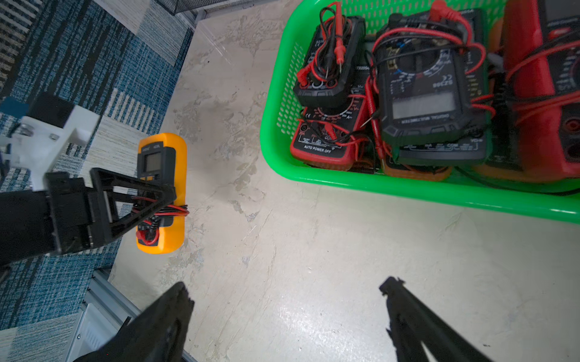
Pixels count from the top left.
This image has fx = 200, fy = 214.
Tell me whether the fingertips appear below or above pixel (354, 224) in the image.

The fingertips appear below pixel (354, 224) in the image.

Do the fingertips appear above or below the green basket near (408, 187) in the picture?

In the picture, the fingertips are below the green basket near (408, 187).

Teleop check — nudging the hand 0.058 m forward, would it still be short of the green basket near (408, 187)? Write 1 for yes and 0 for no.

1

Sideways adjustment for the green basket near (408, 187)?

The side-to-side move that centers the gripper on the green basket near (408, 187) is 4.5 in right.

